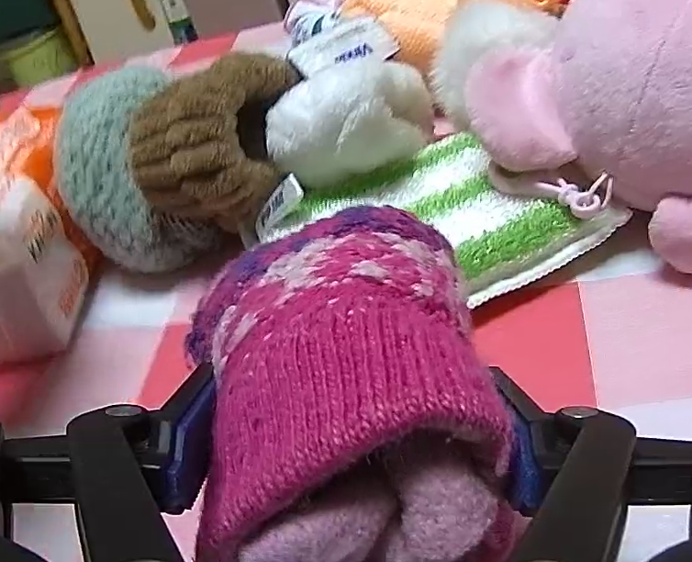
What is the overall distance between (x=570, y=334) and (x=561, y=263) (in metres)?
0.03

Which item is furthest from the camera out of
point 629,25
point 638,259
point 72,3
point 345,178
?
point 72,3

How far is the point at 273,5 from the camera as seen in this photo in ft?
4.44

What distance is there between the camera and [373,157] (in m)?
0.27

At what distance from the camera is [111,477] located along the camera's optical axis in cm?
7.9

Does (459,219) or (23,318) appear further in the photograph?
(23,318)

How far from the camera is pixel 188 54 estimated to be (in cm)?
51.8

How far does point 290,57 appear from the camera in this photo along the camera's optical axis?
30.2 cm

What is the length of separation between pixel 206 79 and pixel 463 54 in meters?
0.11

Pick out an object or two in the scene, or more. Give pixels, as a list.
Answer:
- magenta knitted sock (341,351)

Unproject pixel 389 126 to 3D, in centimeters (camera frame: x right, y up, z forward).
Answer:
(1.7, 6.1, 26.4)

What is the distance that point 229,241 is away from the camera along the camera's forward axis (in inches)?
12.16

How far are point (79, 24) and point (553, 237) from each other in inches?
61.81

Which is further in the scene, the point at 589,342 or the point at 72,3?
the point at 72,3

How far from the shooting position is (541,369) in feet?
0.70

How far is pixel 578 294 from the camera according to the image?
0.23 m

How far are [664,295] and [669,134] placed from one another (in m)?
0.06

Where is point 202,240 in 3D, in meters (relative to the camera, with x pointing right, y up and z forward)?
(-0.064, 0.018, 0.300)
